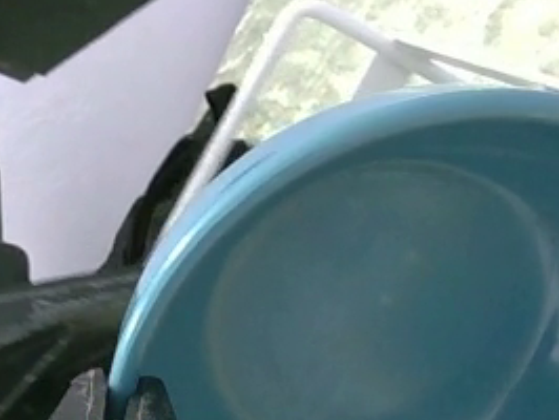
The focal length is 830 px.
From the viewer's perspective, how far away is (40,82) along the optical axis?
2.367 ft

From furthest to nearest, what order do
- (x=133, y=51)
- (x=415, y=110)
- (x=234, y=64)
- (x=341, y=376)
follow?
(x=133, y=51), (x=234, y=64), (x=341, y=376), (x=415, y=110)

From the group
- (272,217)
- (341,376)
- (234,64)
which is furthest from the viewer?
(234,64)

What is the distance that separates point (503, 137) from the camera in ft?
0.488

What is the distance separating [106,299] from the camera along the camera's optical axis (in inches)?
7.14

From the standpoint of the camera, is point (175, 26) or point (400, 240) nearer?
point (400, 240)

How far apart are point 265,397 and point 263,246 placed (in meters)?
0.034

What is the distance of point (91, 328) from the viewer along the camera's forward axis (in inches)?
7.36

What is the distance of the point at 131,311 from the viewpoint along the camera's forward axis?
13.1cm

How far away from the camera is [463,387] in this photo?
18.2 centimetres

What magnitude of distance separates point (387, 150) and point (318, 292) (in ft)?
0.104

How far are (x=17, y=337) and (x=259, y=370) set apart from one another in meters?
0.056

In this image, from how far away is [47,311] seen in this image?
0.585 ft

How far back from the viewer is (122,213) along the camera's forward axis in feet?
2.558

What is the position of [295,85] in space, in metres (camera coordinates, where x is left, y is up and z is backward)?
(-0.008, 0.081, -0.561)

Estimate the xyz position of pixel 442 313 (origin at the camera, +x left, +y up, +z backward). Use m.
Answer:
(-0.033, -0.022, -0.175)

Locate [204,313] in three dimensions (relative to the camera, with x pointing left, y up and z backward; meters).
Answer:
(0.014, -0.019, -0.153)

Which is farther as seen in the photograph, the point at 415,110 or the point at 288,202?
the point at 288,202

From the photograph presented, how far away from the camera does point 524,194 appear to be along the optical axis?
162 millimetres

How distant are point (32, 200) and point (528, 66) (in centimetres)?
50.9

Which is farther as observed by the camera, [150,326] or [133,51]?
[133,51]

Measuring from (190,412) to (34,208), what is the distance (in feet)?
2.082

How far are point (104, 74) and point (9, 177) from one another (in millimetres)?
127
